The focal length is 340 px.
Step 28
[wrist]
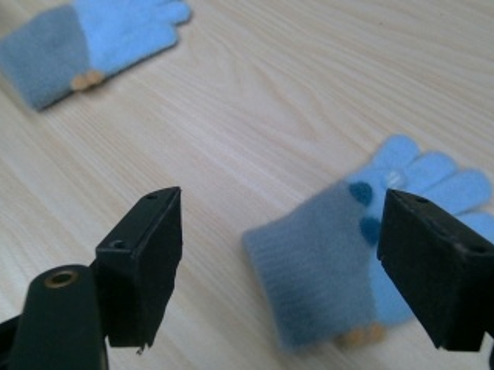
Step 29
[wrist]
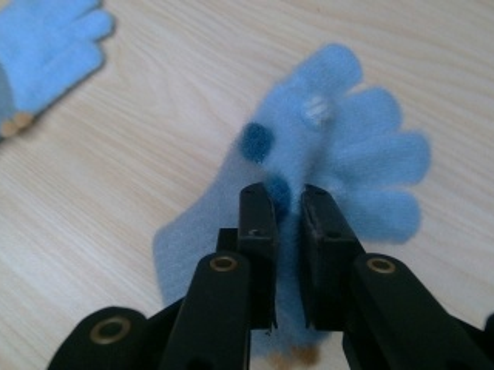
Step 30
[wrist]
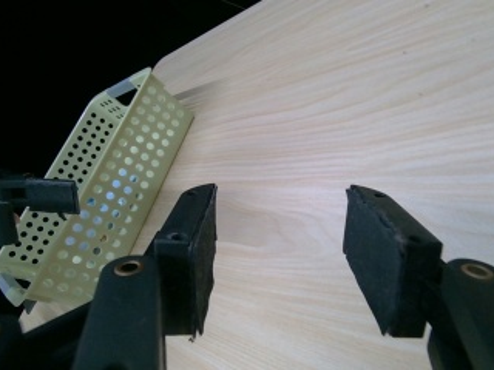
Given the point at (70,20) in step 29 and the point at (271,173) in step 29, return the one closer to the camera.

the point at (271,173) in step 29

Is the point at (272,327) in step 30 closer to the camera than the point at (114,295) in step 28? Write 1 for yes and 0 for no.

0

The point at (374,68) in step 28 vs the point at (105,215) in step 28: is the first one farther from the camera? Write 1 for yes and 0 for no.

1

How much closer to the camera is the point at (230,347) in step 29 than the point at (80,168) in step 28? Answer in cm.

14.3 centimeters

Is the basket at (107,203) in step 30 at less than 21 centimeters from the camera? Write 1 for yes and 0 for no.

0

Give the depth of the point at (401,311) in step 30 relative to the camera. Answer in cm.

7.3 centimeters

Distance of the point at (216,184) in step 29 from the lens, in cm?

19.4 centimeters

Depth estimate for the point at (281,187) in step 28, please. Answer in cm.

18.5 centimeters

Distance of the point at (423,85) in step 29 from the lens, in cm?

20.6 centimeters

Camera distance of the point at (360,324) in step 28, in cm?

14.4 centimeters

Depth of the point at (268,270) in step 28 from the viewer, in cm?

15.2 centimeters

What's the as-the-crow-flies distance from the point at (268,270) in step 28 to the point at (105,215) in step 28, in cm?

9.2 centimeters

